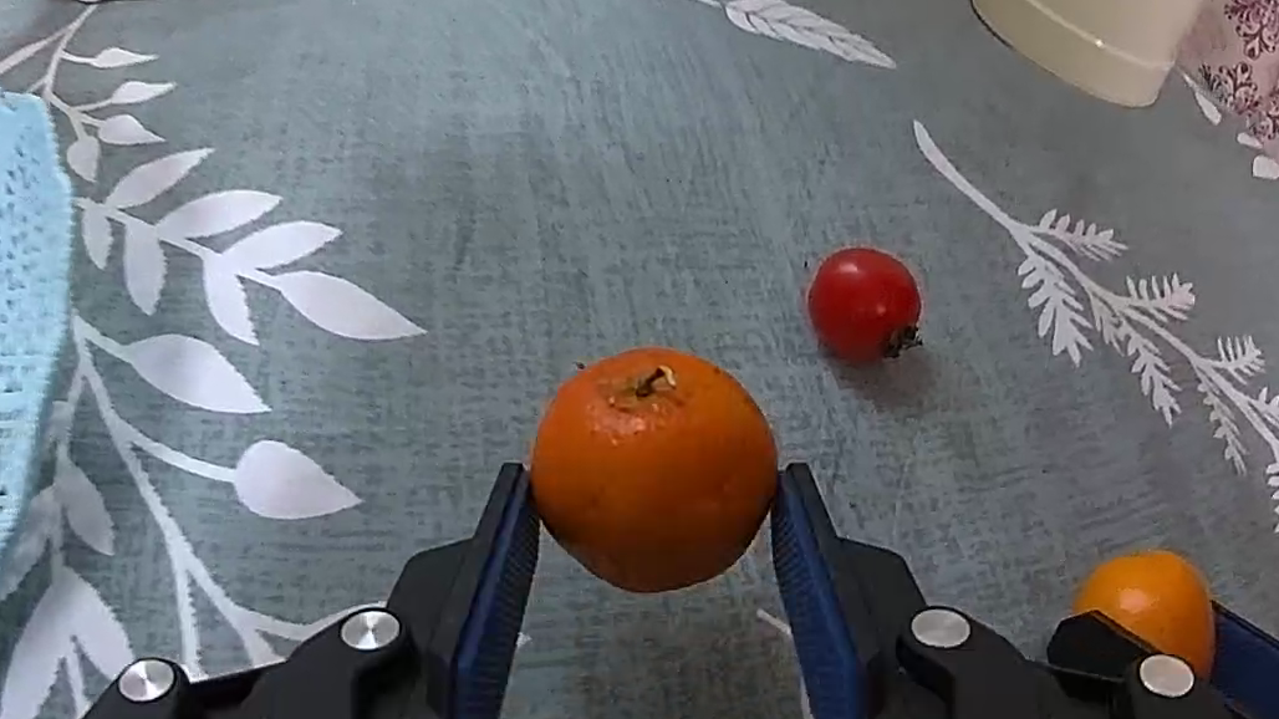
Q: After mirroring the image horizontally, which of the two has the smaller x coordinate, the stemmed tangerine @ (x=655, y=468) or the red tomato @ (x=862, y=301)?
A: the red tomato
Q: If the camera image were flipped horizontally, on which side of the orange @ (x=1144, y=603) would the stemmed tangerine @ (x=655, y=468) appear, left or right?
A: right
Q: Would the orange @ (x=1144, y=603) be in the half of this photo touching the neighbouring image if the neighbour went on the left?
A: no
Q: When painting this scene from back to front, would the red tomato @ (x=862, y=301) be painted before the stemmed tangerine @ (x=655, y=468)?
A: yes
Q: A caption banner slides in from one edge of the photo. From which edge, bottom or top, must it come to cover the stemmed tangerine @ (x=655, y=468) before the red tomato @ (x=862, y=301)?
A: bottom
